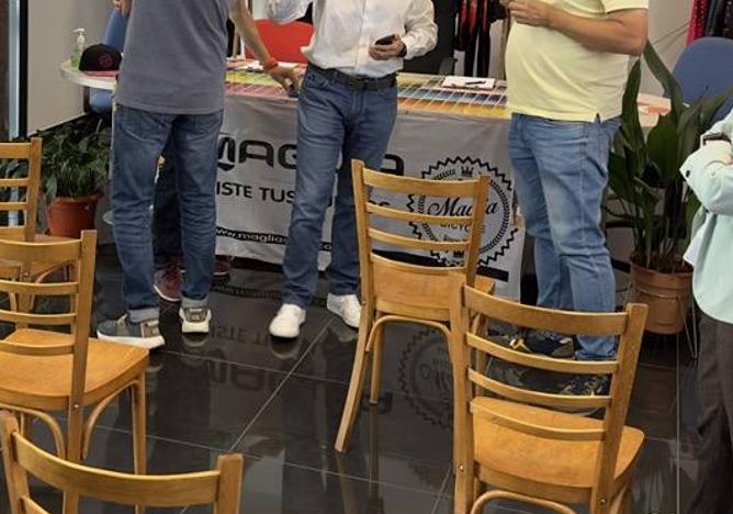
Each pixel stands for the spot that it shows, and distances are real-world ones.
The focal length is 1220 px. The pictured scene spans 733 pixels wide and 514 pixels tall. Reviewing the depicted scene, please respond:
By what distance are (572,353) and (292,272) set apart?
104 cm

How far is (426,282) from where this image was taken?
11.6ft

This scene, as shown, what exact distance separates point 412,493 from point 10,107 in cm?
506

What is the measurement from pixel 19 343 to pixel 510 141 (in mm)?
1776

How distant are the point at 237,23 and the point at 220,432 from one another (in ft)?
5.21

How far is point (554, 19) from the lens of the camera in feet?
11.8

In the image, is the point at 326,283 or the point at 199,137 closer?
the point at 199,137

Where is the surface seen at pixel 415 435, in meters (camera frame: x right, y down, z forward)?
(0.15, 0.54, 3.71)

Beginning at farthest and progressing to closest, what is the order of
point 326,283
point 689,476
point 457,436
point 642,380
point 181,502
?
point 326,283
point 642,380
point 689,476
point 457,436
point 181,502

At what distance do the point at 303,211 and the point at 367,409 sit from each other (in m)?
0.84

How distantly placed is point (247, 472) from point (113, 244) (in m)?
2.24

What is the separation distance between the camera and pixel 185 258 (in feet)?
14.1

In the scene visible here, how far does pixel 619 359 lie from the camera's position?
2.35 meters

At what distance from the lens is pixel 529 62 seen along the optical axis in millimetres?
3736

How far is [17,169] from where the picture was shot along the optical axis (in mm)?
5157

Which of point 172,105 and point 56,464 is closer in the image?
point 56,464

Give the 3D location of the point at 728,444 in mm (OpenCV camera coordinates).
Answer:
(792, 409, 2707)

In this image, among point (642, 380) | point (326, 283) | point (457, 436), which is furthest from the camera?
point (326, 283)

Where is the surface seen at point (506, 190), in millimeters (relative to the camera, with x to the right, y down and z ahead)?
(542, -258, 4727)

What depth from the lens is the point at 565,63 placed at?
367cm

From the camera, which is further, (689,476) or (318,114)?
(318,114)

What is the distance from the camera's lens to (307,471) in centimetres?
343

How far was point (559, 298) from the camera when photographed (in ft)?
13.5
